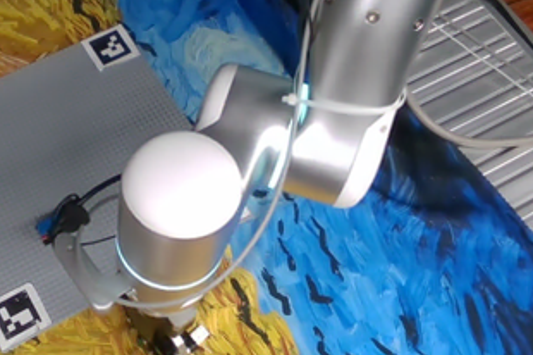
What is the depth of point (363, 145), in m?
0.665
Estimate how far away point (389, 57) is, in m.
0.622
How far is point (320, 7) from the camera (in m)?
0.633
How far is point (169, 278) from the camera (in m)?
0.675
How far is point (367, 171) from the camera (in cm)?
67.4
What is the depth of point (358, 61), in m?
0.626
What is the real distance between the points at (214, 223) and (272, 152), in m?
0.104
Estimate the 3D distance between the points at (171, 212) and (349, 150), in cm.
18.4
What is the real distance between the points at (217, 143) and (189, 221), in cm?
6.3
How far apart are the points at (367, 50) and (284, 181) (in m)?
0.140
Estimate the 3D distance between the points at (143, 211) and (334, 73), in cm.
19.4
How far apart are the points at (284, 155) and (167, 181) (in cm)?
14.5
